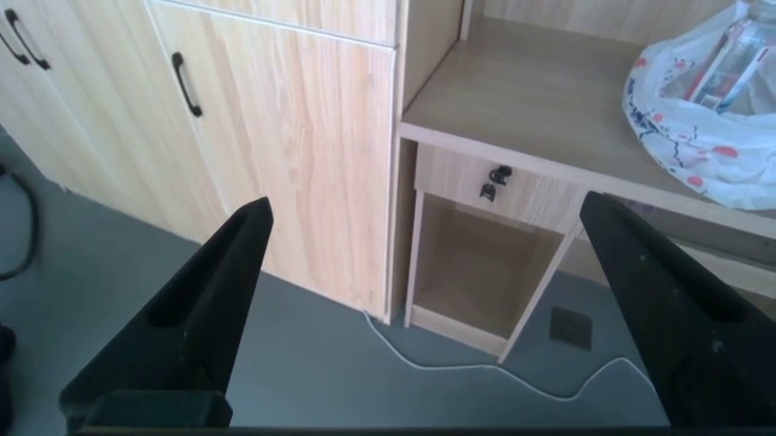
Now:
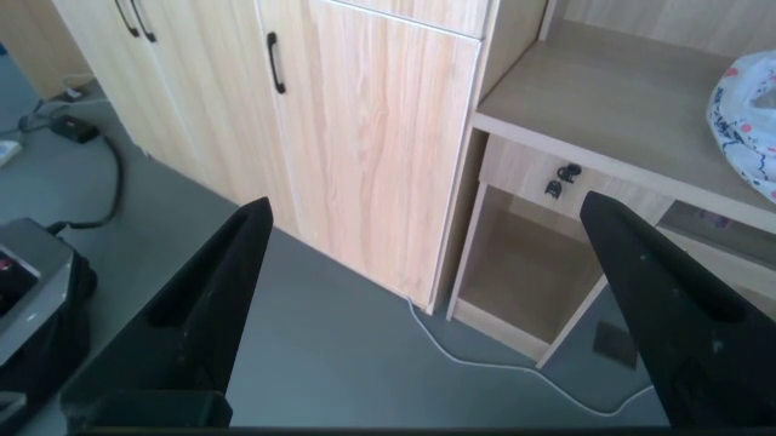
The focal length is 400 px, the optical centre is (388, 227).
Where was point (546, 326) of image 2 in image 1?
[502, 321]
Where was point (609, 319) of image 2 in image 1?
[563, 305]
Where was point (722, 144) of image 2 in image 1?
[639, 134]
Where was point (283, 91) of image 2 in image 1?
[199, 114]
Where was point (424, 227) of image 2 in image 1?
[368, 240]
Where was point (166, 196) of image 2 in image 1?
[92, 233]
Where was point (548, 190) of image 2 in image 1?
[483, 194]
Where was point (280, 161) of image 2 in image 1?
[210, 186]
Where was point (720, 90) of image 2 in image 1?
[632, 80]
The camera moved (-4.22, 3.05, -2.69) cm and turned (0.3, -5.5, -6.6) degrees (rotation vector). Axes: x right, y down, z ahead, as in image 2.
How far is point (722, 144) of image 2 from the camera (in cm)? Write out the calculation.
Match in image 1: (639, 134)
Lens distortion: small
With the camera's turn undone = (639, 134) rotated by (-0.3, 5.5, 6.6) degrees = (706, 164)
Parallax in y = 164 - 144 = 20 px
Pixels from centre = 164 - 227 = -63 px
Depth = (focal length * move down - pixels from centre * move ahead) / parallax = (400 * 3.05 - (-63) * (-2.69)) / 20 = (1220 - 169.47) / 20 = 1050.53 / 20 = 52.5 cm
